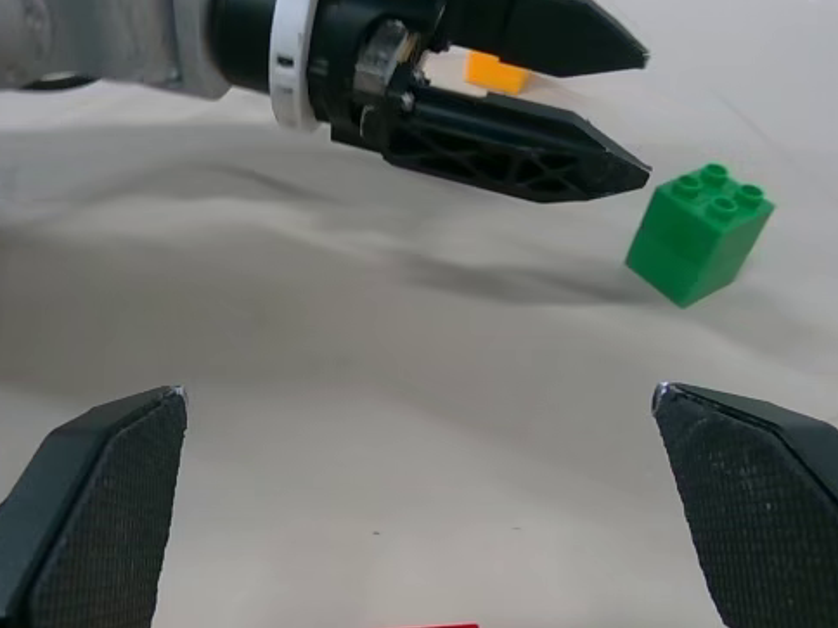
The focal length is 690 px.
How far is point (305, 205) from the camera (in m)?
0.294
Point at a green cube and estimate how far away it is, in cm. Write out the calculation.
Pixel: (702, 225)
Opposite edges: (661, 291), (728, 177)
Span in the image = sqrt((728 - 661)^2 + (291 - 177)^2) = 132 px
True span: about 4.6 cm
Distance = focal length * true span / span in the image = 690 * 4.6 / 132 = 24.0 cm
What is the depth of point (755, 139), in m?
0.339
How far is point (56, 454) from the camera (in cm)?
7.3
